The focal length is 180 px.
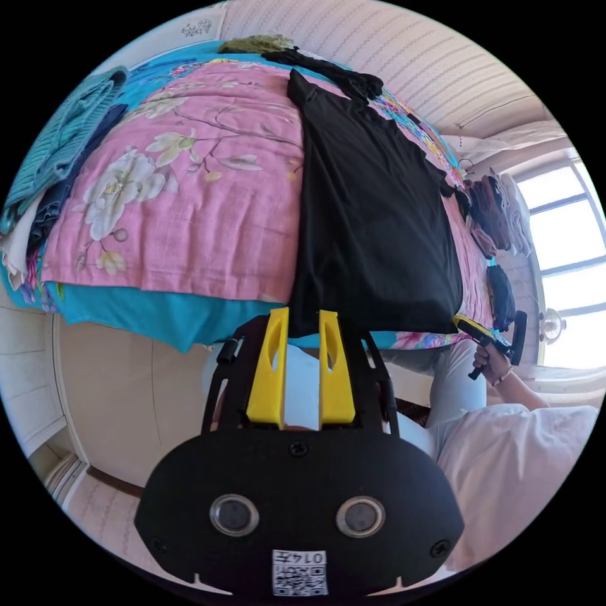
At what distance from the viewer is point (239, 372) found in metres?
0.075

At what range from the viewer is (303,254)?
211 mm

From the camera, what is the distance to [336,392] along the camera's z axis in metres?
0.069

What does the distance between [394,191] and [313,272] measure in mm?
286

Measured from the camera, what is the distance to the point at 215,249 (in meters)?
0.181

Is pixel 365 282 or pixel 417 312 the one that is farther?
pixel 417 312

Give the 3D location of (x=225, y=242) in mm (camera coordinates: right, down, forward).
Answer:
(-94, -77, 184)

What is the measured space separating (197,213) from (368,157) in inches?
14.78

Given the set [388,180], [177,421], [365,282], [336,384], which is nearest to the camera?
[336,384]

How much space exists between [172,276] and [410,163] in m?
0.696

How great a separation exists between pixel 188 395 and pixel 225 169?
84.5cm

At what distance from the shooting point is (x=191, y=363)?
661 millimetres

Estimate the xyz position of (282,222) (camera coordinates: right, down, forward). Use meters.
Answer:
(-0.030, -0.109, 0.208)

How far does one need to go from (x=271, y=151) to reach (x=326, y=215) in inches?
5.54

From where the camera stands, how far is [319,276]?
0.223 meters

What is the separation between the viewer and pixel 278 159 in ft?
0.693

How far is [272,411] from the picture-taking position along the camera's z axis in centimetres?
6.0

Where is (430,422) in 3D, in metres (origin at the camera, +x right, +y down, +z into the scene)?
(0.344, 0.314, 0.357)

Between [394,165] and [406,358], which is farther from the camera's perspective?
[406,358]

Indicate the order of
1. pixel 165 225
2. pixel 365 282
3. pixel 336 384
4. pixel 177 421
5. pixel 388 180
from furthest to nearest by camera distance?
pixel 177 421, pixel 388 180, pixel 365 282, pixel 165 225, pixel 336 384

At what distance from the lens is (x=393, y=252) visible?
27.4 cm

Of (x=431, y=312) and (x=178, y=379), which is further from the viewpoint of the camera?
(x=178, y=379)

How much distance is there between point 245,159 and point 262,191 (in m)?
0.066
